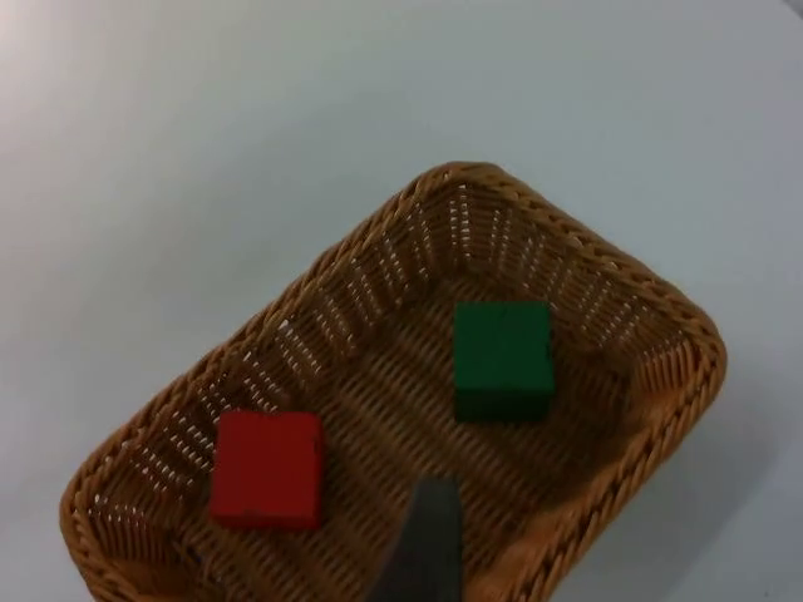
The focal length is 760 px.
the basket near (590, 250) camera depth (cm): 40.4
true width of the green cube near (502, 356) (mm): 49
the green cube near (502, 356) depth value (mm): 380
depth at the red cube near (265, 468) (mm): 360
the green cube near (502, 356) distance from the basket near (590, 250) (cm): 7.8
